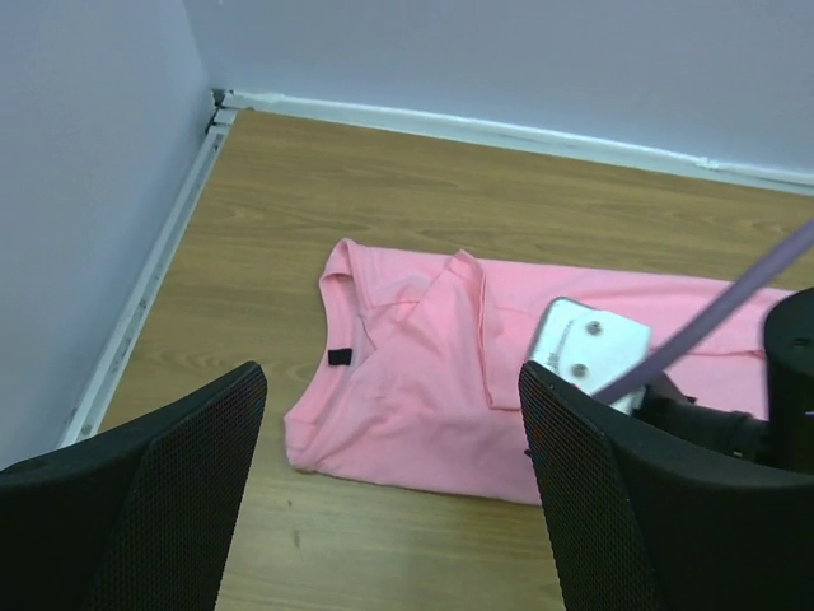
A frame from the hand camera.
Input: how far ahead of the gripper tips is the t-shirt near column 407, row 407 along its axis
A rough figure will do. Spell it out.
Output: twelve centimetres
